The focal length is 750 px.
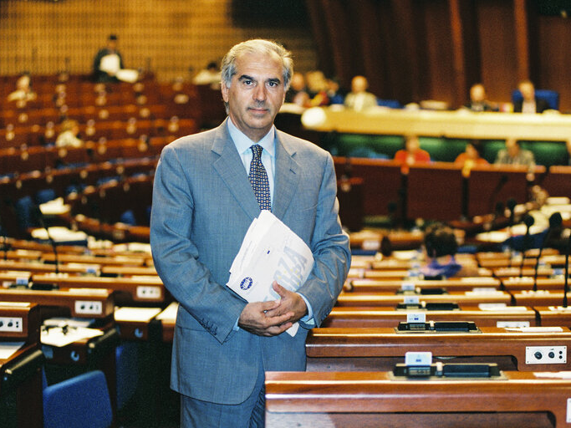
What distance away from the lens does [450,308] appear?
2078mm

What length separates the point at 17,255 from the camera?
12.9 feet

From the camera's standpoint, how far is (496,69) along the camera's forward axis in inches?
434

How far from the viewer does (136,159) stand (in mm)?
8953

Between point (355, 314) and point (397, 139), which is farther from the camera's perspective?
point (397, 139)

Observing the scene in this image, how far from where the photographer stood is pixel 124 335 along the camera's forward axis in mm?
2923

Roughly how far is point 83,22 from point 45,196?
8704 mm

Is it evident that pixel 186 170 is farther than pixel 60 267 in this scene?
No

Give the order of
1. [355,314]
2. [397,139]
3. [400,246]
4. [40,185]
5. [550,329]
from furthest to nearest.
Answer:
[397,139] → [40,185] → [400,246] → [355,314] → [550,329]

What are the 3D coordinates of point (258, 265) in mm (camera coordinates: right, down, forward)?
(-62, 119, 1740)

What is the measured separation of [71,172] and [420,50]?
21.6ft

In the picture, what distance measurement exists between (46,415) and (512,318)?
1.45 meters

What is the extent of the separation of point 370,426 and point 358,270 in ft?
7.00

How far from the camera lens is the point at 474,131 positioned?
29.3 feet

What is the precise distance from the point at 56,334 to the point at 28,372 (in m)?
0.49

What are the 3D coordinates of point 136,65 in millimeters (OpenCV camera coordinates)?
(-2941, -2933, 14857)

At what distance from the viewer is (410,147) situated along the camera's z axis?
840 centimetres

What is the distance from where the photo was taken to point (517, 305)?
2311mm

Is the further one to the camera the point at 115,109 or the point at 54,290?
the point at 115,109

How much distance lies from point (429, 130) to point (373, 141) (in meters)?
0.90

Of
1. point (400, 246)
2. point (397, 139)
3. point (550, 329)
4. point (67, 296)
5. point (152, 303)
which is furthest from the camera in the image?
point (397, 139)

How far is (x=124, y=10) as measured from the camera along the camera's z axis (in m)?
14.5

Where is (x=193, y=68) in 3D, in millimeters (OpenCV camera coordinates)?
(-1839, -2917, 15024)
